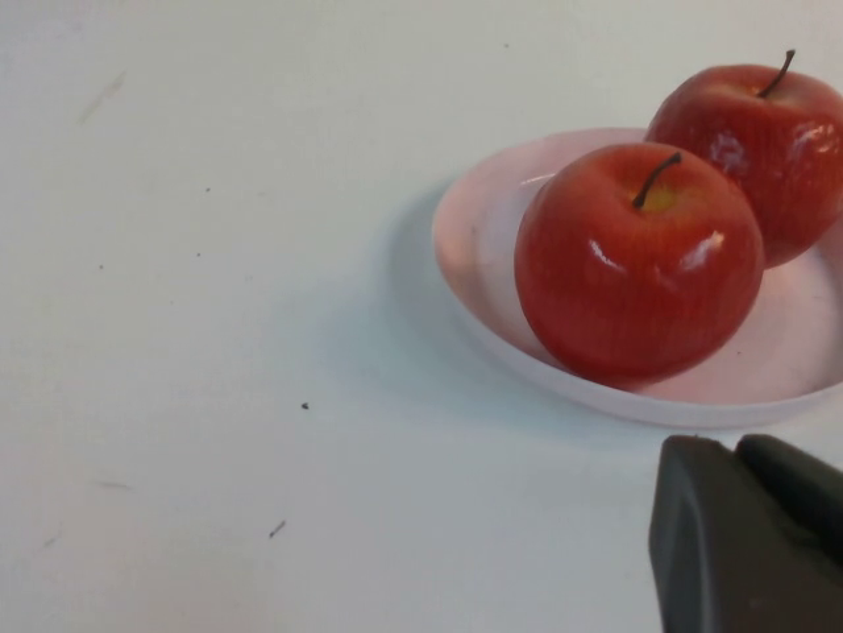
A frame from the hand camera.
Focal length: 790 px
Prompt: the apple located at x=639, y=247, width
Roughly is fine.
Response: Best guess: 8cm.

Prompt: Which of the two, the pink plate or the apple located at x=639, y=247, is further from the camera?
Response: The pink plate is deeper.

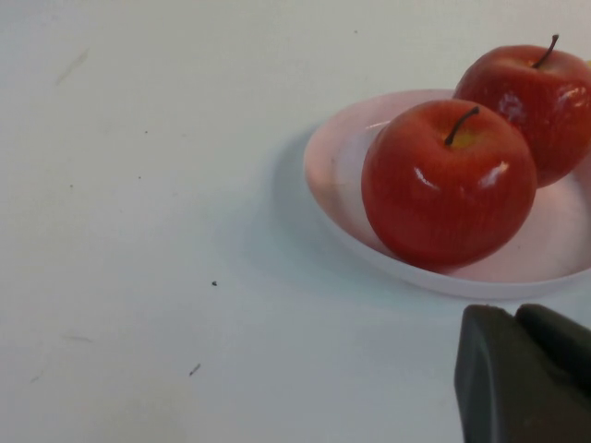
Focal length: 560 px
Prompt: Which of the two, the apple located at x=448, y=174 or the pink plate, is further from the camera?
Response: The pink plate is deeper.

